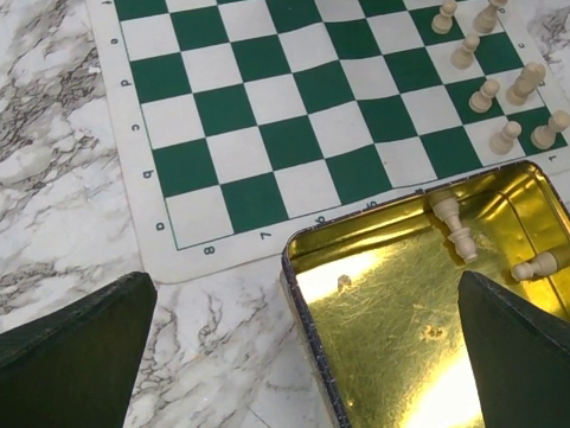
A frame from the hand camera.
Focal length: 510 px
- distance camera to the spot at pixel (282, 25) (inches): 15.7
- viewer distance to the spot at pixel (488, 285) (inches): 4.9
- measured depth of the spot at pixel (77, 230) (inches): 13.1
- the spot at pixel (58, 78) depth estimate (inches): 14.7
- lens-to-spot at pixel (392, 189) distance (inches): 13.7
